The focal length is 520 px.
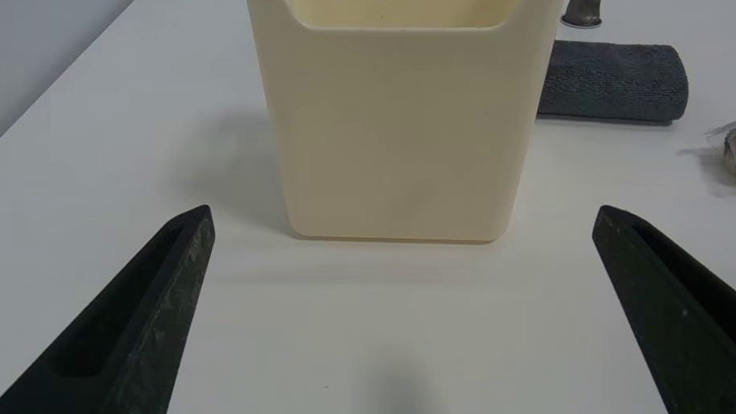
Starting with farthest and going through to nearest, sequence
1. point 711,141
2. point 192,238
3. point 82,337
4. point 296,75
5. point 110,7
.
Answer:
1. point 110,7
2. point 711,141
3. point 296,75
4. point 192,238
5. point 82,337

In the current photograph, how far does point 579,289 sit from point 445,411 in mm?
91

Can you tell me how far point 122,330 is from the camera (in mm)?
86

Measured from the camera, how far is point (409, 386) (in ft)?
0.675

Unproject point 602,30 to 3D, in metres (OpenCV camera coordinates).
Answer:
(0.209, -0.157, 0.473)

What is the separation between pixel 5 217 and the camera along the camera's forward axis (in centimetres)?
29.3

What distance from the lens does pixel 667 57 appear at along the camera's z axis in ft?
1.111

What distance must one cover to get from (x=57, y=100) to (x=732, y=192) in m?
0.462

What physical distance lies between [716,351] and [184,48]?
0.481m

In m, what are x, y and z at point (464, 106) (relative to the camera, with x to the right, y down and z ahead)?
(0.038, -0.040, 0.210)

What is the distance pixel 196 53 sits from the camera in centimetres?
46.1

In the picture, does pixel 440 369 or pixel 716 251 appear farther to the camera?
pixel 716 251

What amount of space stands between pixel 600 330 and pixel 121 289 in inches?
7.86

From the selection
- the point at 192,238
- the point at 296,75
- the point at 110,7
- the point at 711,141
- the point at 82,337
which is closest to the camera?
the point at 82,337

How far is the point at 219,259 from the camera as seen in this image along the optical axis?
0.866 feet

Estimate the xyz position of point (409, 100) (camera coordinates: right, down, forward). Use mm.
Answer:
(16, -42, 208)

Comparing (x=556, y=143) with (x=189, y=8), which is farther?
(x=189, y=8)

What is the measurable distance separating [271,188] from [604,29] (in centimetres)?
35.0

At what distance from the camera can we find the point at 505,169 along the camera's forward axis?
0.232 metres

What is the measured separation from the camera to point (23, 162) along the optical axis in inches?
13.17

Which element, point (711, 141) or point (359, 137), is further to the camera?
point (711, 141)

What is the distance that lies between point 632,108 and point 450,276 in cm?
18.4

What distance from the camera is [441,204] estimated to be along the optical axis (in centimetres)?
24.7
